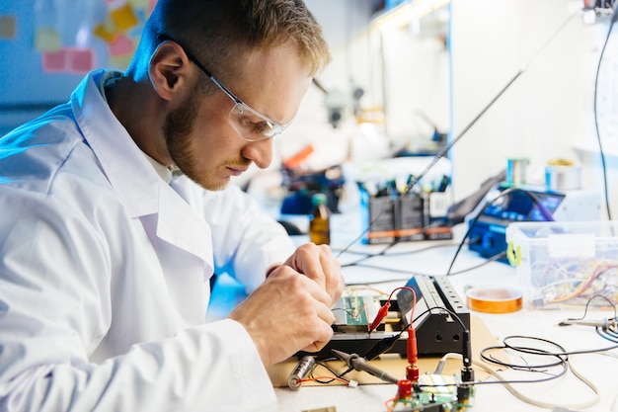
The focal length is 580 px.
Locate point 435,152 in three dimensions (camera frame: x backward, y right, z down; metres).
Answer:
(-3.09, 0.68, -0.28)

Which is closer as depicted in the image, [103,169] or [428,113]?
[103,169]

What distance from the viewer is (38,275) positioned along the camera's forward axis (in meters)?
0.77

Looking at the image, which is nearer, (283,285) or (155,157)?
(283,285)

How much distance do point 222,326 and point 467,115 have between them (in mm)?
1496

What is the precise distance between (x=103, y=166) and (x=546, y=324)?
93 centimetres

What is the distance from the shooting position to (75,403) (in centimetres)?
72

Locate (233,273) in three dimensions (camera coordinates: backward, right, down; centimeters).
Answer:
(-158, -21, 18)

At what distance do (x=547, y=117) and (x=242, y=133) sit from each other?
53.2 inches

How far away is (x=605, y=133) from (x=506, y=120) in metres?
0.34

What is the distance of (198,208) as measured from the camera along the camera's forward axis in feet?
4.79

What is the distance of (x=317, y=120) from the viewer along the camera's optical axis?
335 cm

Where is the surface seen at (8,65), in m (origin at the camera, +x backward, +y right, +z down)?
(-2.62, -1.36, -0.63)

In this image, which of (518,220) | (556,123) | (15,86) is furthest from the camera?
(15,86)

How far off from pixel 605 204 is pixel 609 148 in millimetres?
177

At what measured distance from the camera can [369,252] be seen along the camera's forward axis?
1.92 metres

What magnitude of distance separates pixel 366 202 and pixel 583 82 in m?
0.84

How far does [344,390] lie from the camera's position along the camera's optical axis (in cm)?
93

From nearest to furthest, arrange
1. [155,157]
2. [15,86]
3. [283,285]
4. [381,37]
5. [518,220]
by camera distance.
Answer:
[283,285] < [155,157] < [518,220] < [15,86] < [381,37]

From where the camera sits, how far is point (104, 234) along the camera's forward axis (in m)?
0.92

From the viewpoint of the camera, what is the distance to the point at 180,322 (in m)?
1.06

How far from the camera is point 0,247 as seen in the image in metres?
0.78

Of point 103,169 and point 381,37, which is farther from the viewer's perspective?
point 381,37
